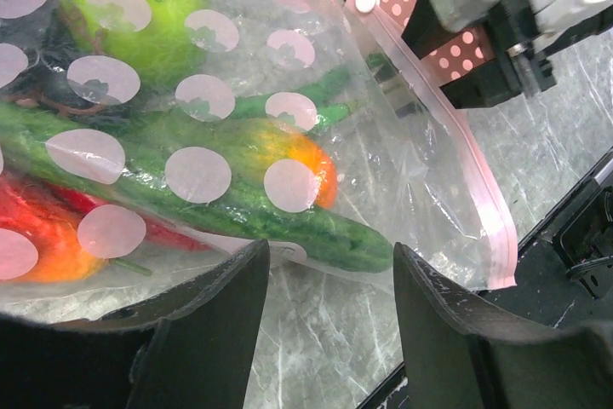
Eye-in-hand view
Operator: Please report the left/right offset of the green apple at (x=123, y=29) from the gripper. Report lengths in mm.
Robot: left: 107
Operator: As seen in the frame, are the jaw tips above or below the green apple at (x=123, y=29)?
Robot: below
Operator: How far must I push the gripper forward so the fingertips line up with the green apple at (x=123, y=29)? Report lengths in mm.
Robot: 102
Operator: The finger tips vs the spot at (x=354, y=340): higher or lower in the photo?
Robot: higher
